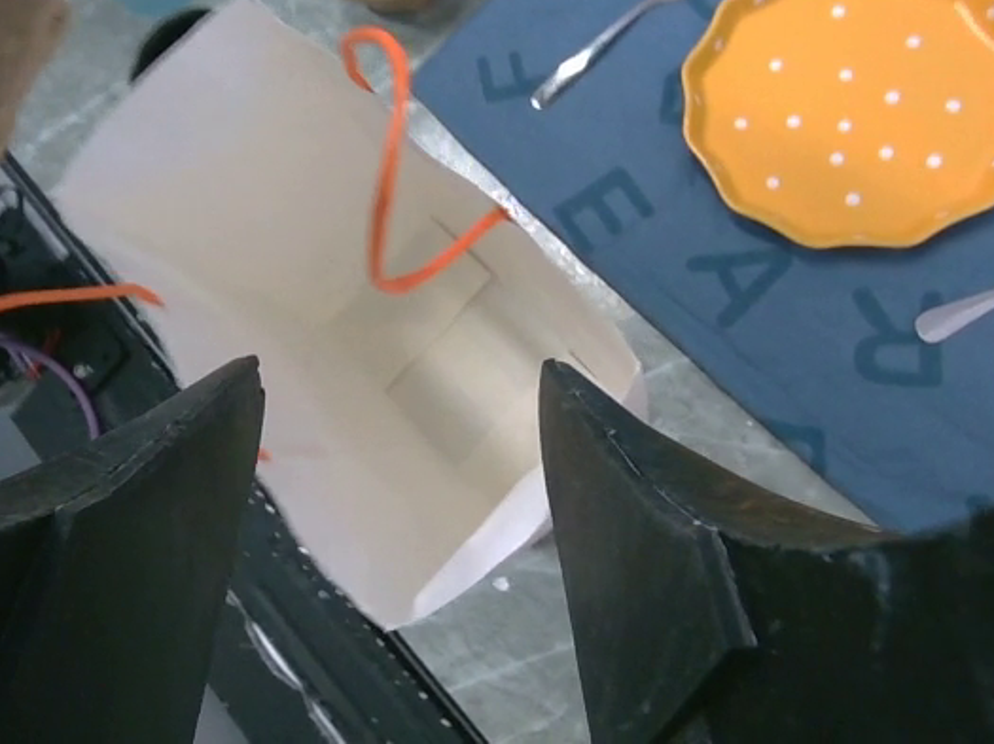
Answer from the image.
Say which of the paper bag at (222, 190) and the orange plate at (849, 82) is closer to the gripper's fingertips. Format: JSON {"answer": "paper bag"}
